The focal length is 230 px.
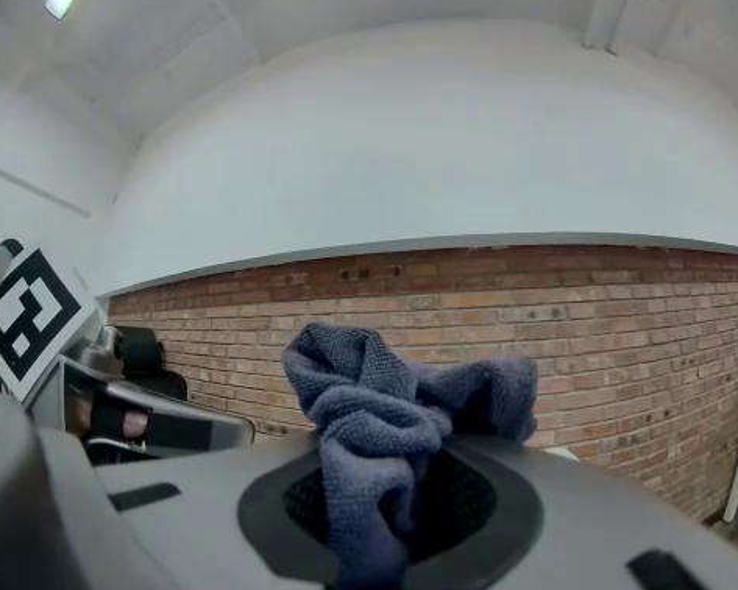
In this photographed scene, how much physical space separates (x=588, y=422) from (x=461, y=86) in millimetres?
1393

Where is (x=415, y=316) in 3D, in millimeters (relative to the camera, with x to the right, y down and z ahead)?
(155, 70, 770)

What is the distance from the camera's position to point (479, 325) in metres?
0.70

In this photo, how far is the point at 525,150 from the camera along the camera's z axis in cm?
64.6

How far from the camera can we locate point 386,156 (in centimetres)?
78.4

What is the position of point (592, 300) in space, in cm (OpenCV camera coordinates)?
(75.1, 1.3, 59.8)

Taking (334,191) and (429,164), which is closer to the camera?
(429,164)

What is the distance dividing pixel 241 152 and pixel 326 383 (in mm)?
1376

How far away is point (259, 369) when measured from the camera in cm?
90.4

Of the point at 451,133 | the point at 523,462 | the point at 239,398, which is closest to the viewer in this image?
the point at 523,462

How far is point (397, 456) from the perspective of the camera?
0.07 meters

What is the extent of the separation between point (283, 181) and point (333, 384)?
1.01 meters

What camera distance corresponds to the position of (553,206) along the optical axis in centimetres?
58.0

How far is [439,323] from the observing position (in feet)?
2.43

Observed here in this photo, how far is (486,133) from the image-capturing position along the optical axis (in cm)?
70.1

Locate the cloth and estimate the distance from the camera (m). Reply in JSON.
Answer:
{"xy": [395, 408], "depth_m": 0.074}

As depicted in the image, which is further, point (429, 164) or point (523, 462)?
point (429, 164)

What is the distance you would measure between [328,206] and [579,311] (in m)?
0.93
